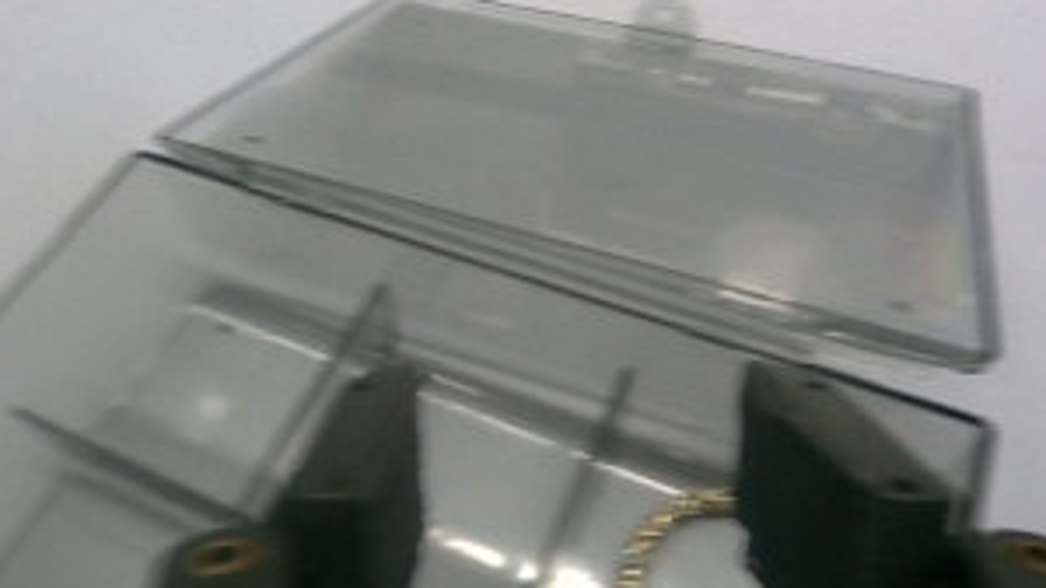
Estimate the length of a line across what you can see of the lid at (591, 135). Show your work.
Real span ~ 21.5 cm
Endpoints: (304, 47), (986, 258)
Span in pixels = sqrt((986 - 304)**2 + (258 - 47)**2) = 714 px
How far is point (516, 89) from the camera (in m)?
0.234
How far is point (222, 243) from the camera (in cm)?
21.1
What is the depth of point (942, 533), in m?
0.070
